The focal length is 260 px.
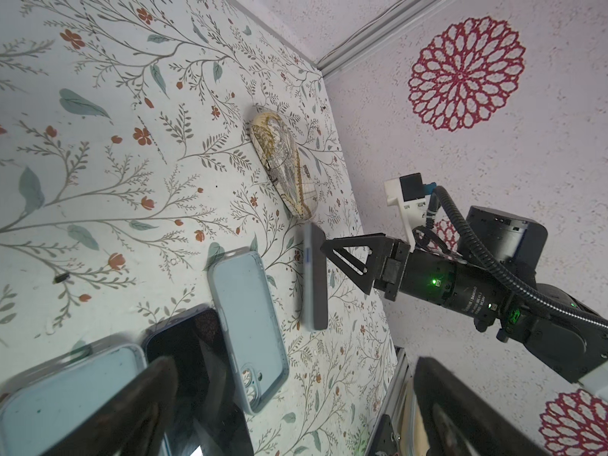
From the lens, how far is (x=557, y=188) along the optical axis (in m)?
0.50

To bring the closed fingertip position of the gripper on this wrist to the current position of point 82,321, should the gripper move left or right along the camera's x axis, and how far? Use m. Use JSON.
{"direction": "left", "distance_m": 0.145}

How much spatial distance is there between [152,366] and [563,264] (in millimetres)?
700

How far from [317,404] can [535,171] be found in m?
0.57

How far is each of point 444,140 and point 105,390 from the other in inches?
26.66

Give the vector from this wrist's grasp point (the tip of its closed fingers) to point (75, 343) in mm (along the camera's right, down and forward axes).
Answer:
(-146, 20, 66)

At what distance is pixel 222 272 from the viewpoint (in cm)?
26.4

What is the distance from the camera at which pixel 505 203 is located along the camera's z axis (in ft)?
1.78

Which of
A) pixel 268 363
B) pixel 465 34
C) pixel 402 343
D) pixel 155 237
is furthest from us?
pixel 402 343

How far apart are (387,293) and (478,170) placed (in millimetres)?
428

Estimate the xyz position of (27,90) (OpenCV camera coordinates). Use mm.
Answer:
(-189, -89, 170)

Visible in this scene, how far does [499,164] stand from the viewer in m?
0.54

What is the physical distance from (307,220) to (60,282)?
30.6cm

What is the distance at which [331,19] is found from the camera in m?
0.56

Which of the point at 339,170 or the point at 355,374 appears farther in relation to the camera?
the point at 339,170

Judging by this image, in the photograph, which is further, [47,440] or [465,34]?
[465,34]

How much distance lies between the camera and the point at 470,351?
60.9 cm

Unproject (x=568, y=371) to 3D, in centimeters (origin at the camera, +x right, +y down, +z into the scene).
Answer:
(24.4, 12.4, 24.2)

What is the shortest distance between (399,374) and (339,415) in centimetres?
28.5

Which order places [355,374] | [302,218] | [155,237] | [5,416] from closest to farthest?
[5,416]
[155,237]
[302,218]
[355,374]

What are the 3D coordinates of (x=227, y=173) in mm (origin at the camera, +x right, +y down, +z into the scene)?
(-91, -61, 300)

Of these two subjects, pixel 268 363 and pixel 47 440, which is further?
pixel 268 363

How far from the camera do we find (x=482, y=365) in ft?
1.97

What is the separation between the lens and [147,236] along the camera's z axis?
213 millimetres

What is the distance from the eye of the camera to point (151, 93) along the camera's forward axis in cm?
24.4

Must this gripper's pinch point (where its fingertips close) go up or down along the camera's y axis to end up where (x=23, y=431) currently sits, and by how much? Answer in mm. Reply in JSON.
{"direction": "down", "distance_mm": 55}

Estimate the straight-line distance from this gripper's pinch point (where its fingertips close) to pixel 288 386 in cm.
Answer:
24.6
